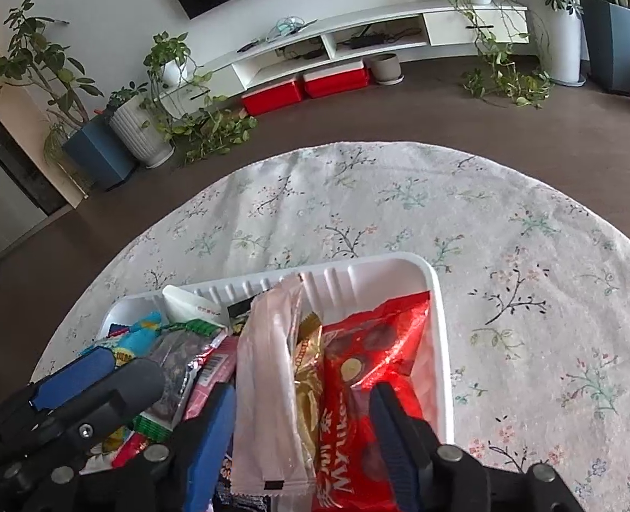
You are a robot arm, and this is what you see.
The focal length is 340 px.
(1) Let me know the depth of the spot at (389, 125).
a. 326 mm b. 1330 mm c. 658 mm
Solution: b
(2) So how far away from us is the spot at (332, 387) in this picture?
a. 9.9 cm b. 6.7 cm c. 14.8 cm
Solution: c
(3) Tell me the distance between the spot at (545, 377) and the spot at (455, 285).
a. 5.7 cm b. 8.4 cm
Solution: b
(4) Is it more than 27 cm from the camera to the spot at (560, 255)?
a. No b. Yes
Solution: a
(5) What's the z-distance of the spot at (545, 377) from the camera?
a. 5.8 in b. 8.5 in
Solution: a
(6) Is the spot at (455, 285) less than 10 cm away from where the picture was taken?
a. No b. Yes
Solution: a
